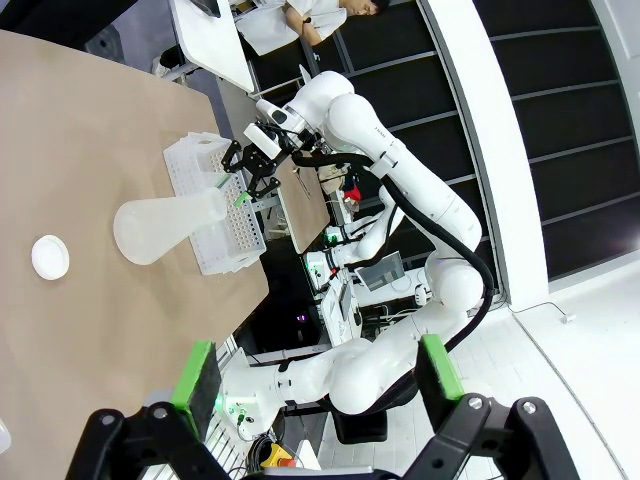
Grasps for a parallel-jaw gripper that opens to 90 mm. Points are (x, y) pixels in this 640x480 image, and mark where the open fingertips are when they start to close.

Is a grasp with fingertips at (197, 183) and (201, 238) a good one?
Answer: Yes

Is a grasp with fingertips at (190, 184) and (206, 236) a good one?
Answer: Yes

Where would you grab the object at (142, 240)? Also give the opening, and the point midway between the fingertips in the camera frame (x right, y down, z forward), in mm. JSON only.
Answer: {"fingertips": [[196, 186], [203, 236]], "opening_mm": 77, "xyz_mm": [-171, -52, 501]}

